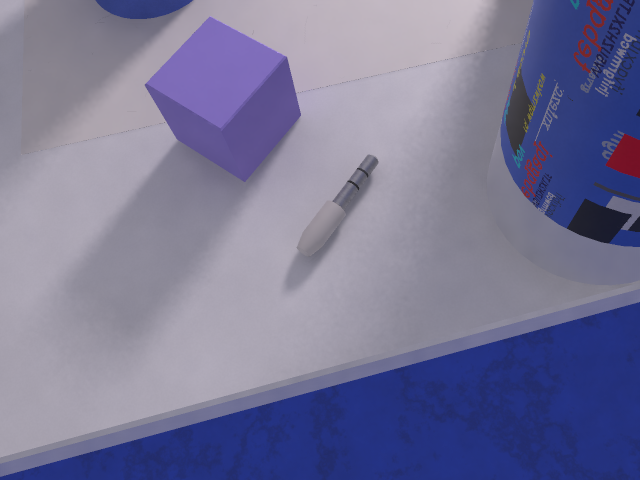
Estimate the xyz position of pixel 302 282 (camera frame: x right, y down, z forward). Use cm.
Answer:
(-0.7, 1.8, 26.3)

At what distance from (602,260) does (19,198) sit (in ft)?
0.855

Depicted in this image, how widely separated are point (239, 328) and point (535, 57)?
0.505 feet

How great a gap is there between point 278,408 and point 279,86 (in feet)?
3.034

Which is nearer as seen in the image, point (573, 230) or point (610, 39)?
point (610, 39)

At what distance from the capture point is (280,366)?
0.817 feet

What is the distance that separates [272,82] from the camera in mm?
259

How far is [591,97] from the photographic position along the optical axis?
6.31 inches

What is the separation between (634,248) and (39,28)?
1.041 feet

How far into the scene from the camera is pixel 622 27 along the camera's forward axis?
13.8 cm

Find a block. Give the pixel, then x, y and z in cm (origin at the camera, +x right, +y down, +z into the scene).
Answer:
[226, 97], at (-3.8, -5.8, 25.2)

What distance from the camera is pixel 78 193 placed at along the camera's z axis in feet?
0.963

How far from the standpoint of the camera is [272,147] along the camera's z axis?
0.289m

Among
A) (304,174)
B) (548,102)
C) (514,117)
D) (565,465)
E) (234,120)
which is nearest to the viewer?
(548,102)

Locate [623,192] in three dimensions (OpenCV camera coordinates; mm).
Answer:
(90, -14, 183)

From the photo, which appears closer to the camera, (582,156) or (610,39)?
(610,39)

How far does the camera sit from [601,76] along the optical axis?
0.501 ft

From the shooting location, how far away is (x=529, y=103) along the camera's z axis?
192 millimetres
